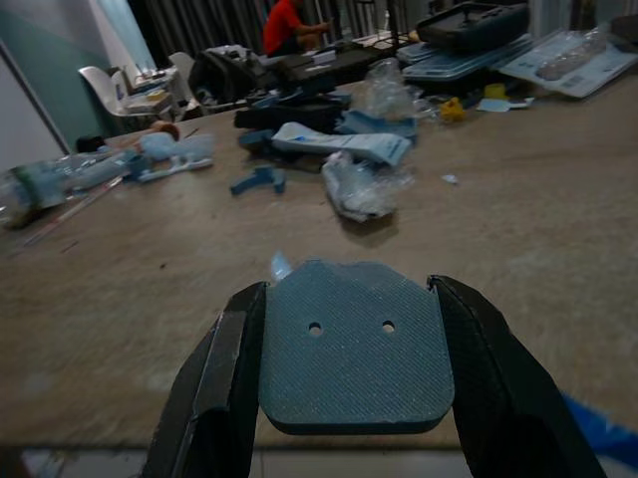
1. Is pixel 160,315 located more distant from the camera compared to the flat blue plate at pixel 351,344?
Yes.
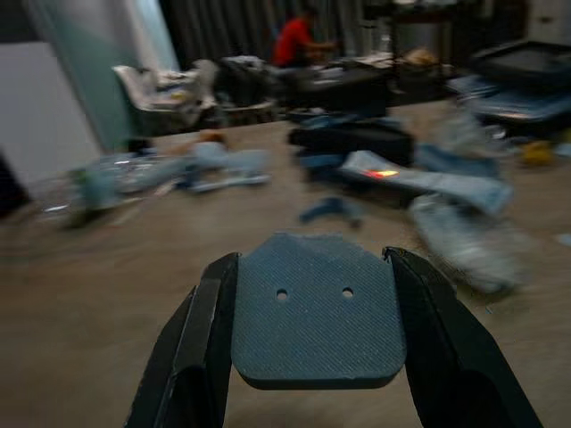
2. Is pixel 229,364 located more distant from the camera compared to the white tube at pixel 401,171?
No.
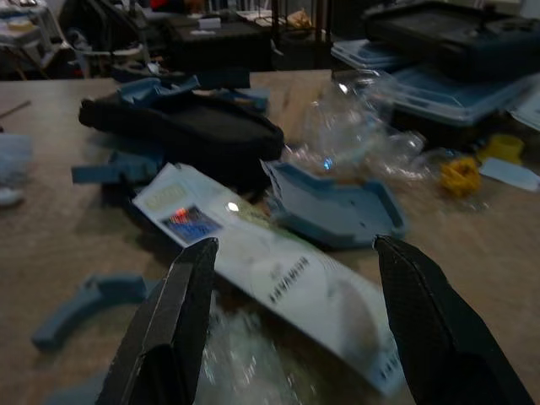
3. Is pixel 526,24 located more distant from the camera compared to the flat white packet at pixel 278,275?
Yes.
